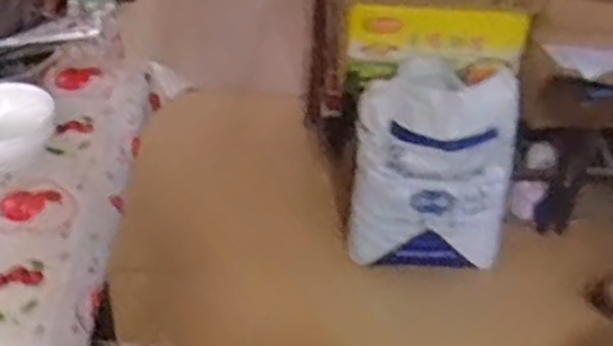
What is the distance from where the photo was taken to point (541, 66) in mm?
1849

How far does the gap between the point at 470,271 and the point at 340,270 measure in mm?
329

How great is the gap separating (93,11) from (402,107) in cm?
120.2

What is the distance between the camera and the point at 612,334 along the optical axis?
1.92 meters

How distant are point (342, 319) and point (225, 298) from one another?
291mm

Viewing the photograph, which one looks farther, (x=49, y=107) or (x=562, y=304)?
(x=562, y=304)

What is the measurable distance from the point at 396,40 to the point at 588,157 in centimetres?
65.8

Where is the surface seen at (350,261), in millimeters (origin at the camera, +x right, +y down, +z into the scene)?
(112, 229, 2111)

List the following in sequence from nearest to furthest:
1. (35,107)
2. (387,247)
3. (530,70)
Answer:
(35,107) < (530,70) < (387,247)

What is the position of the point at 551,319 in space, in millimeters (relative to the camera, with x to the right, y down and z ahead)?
(588, 350, 1961)

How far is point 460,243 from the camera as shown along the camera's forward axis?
6.581 feet

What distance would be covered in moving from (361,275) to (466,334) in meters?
0.30

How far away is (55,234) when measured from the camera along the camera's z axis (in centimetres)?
103.8

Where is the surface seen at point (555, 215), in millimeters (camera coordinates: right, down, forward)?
(669, 115, 2196)

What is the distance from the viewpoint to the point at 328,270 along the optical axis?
2.08 metres

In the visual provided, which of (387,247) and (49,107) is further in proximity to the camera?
(387,247)

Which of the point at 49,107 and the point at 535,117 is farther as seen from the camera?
the point at 535,117

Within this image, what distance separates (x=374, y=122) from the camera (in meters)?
1.86

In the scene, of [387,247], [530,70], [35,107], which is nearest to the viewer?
[35,107]

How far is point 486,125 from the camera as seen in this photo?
6.277 ft

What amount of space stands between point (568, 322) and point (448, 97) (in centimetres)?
61.2

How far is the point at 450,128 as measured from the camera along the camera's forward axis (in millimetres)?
1811

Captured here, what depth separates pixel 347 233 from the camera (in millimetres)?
2159
